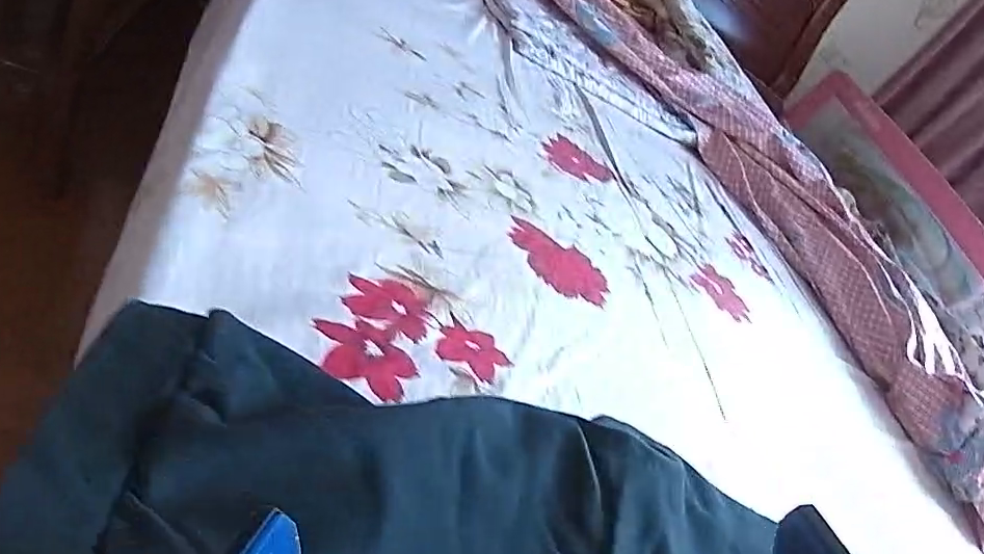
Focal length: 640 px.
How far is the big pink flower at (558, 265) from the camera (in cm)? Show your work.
Physical span ≈ 9.2 cm
Edges: (511, 233), (605, 296)
Span in the image = √((605 − 511)² + (296 − 233)²) = 113 px
Depth = focal length × physical span ÷ span in the image = 640 × 9.2 ÷ 113 = 52.1 cm
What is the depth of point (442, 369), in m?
0.33
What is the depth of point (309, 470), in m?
0.23
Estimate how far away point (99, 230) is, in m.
0.80
